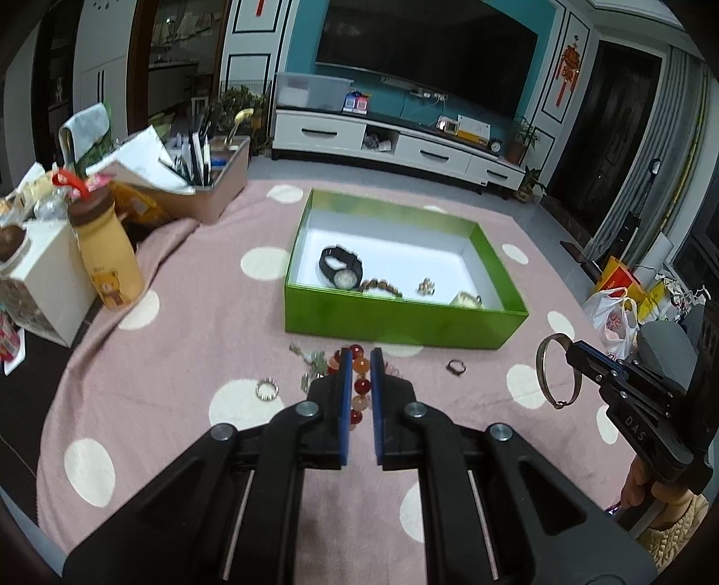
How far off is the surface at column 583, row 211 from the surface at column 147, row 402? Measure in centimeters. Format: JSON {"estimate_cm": 340.8}
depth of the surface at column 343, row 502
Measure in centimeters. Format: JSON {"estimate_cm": 17.6}
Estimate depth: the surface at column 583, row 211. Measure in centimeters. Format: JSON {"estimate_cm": 217.7}
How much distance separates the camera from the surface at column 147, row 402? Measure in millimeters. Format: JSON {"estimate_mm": 187}
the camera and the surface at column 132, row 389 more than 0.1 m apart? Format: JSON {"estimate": true}
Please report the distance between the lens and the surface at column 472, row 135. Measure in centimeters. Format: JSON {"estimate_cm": 192.7}
